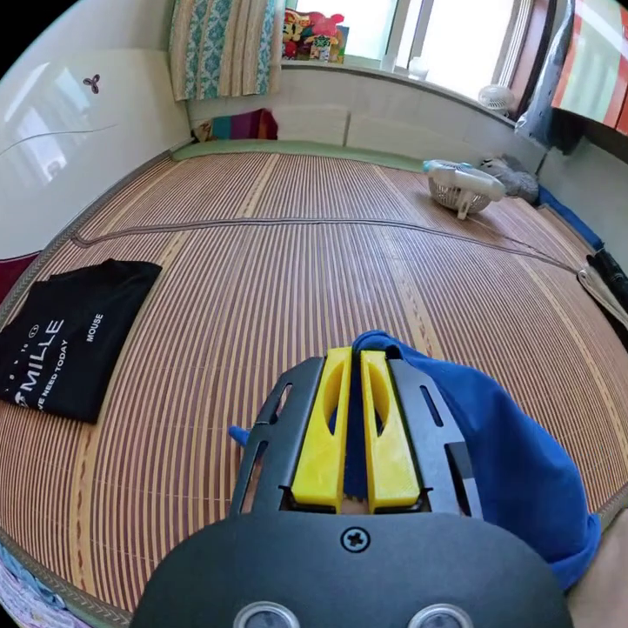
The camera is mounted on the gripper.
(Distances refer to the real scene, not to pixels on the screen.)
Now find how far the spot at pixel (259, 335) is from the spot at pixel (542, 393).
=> Roughly 56.3 cm in a straight line.
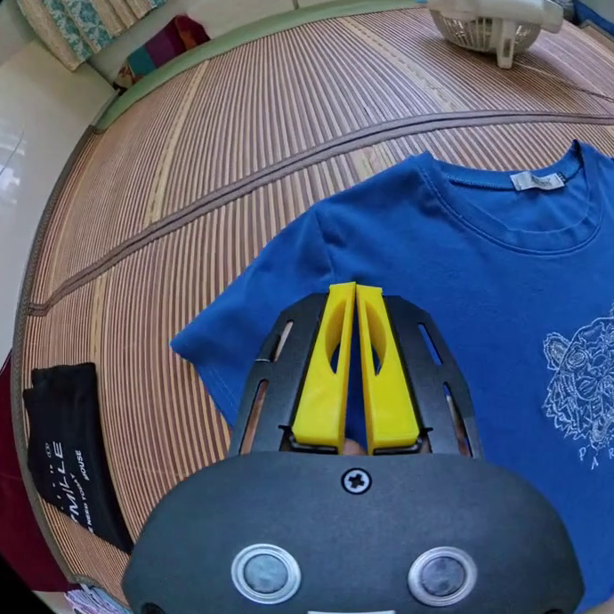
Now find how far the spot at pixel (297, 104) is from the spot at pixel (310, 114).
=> Roughly 5.6 cm in a straight line.
